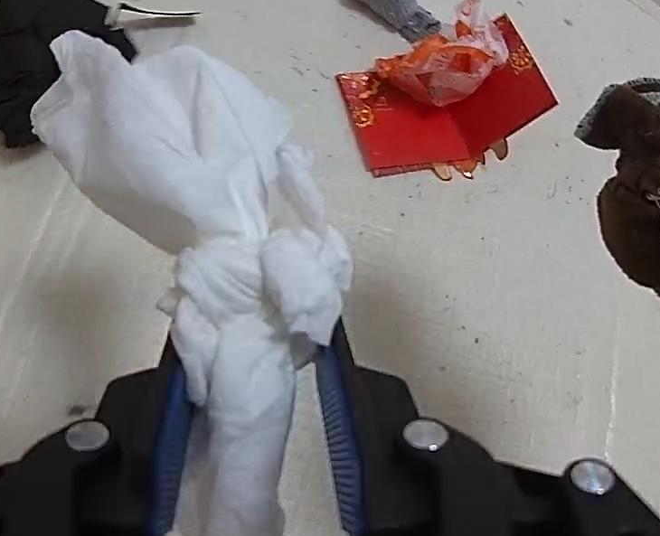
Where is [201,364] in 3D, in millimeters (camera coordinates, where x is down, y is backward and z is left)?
(21, -114, 27)

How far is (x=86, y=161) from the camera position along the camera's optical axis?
137mm

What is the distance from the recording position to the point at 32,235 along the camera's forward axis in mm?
286

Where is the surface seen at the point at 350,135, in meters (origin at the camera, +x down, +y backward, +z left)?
(-0.091, -0.376, -0.015)

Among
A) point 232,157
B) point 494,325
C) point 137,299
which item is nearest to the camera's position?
point 232,157

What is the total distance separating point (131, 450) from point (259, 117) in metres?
0.103

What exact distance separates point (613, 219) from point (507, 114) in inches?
8.68

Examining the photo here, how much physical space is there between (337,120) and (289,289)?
0.929 ft

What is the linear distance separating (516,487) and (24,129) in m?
0.299

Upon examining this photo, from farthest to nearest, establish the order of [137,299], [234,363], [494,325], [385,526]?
[494,325], [137,299], [234,363], [385,526]

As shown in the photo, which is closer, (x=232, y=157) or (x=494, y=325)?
(x=232, y=157)

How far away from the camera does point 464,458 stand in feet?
0.251

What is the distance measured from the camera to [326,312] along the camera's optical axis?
0.378 feet

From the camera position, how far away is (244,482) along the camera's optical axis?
12.4cm

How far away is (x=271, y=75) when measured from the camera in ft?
1.220

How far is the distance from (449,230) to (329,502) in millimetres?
192

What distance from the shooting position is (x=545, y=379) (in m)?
0.358

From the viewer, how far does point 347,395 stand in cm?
9.4

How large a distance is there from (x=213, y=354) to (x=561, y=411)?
31.3 cm

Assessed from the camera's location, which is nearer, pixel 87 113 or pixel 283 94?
pixel 87 113

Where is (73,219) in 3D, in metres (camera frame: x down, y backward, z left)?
(-0.026, -0.297, 0.148)

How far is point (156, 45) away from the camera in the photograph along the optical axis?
351mm

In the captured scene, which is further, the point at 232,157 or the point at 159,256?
the point at 159,256
